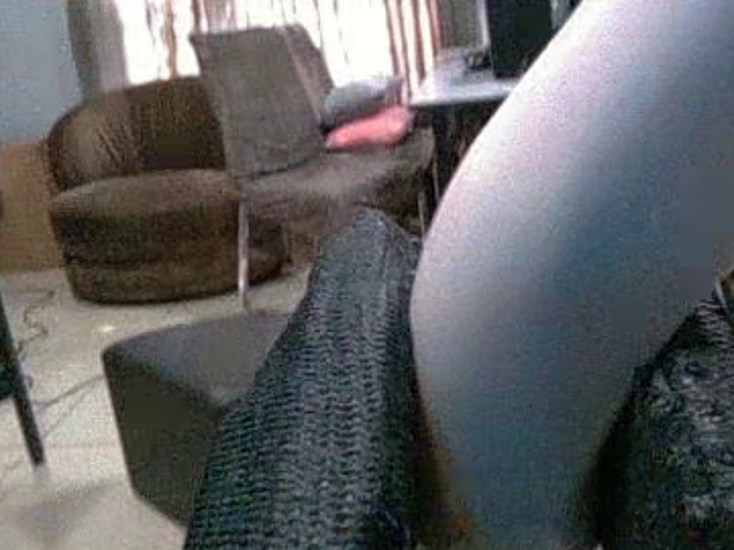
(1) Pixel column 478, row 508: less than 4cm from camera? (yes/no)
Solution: no
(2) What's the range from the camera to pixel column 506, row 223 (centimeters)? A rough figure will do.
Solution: 7cm
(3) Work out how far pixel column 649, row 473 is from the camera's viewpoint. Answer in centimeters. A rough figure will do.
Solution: 7cm
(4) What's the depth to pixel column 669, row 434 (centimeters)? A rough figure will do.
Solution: 6cm
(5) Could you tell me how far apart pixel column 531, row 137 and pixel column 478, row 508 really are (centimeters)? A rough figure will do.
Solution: 3cm
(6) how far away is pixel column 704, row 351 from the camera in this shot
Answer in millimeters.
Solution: 69mm
